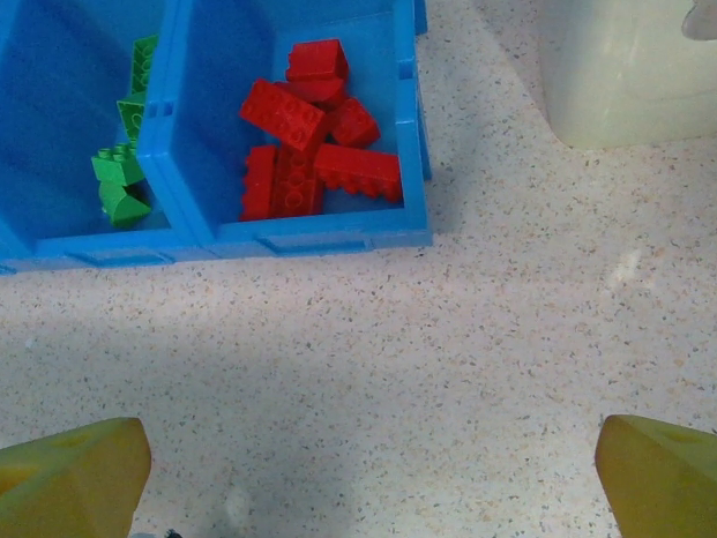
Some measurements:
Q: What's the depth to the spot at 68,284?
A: 392 millimeters
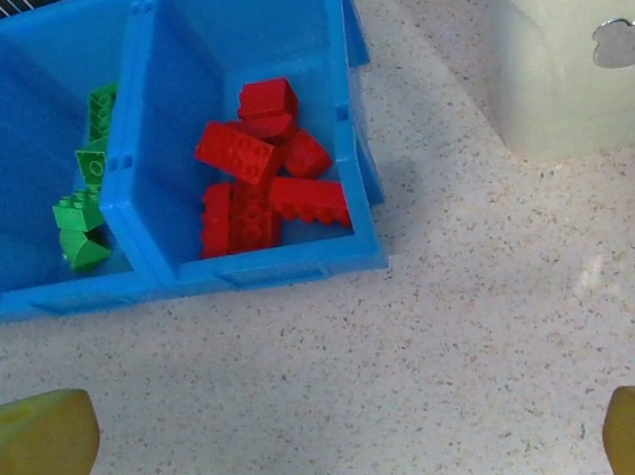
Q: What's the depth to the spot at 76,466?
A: 91 millimeters
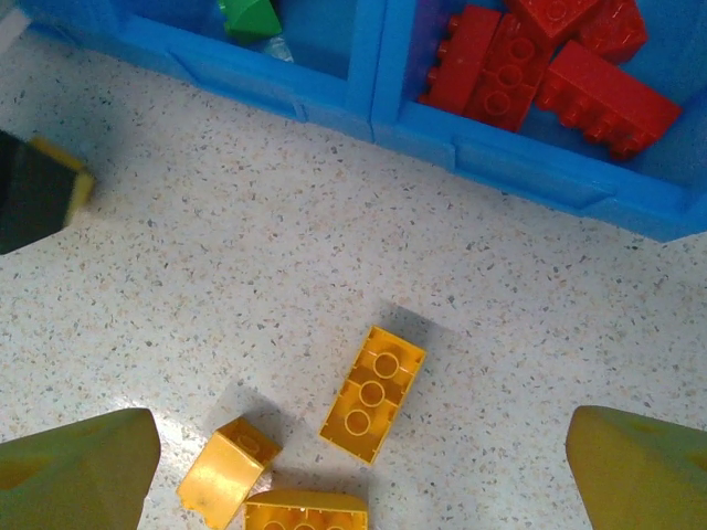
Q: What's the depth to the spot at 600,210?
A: 199 millimeters
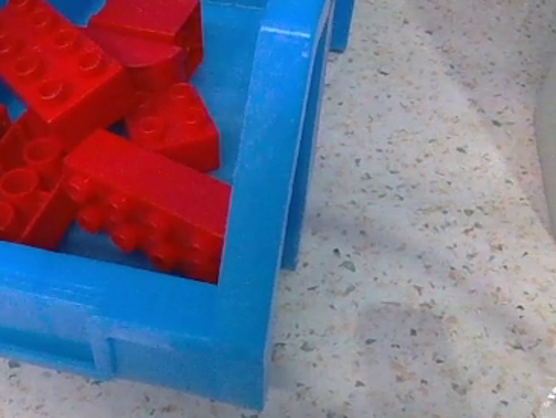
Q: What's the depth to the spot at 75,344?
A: 149 millimeters
